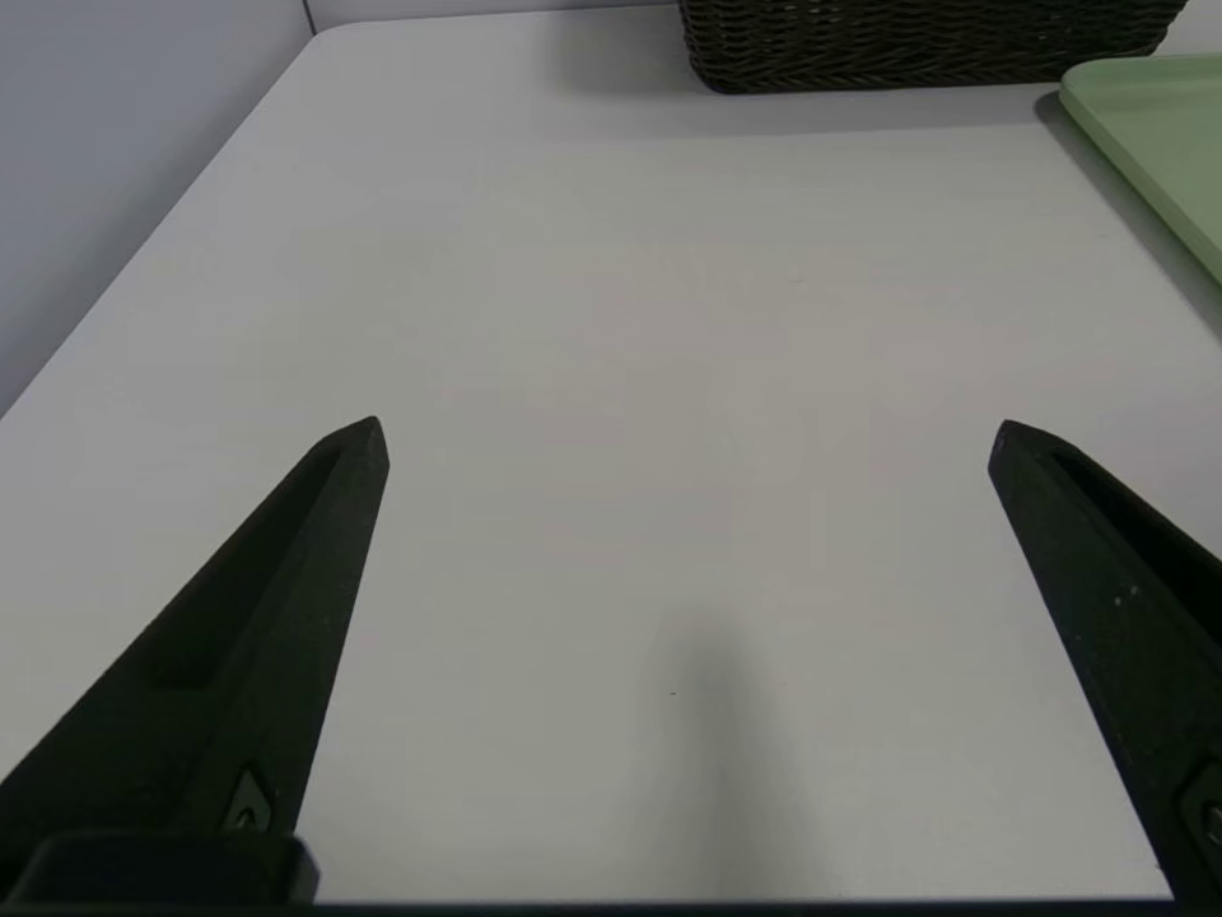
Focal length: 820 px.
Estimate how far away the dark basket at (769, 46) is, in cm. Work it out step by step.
Physical span ≈ 23.4 cm
Opposite edges: (688, 46), (1155, 46)
Span in pixels = 1155 - 688 = 467 px
Depth = focal length · physical span / span in pixels = 820 · 23.4 / 467 = 41.1 cm
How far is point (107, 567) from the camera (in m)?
0.235
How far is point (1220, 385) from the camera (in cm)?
25.6
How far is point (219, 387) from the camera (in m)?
0.291
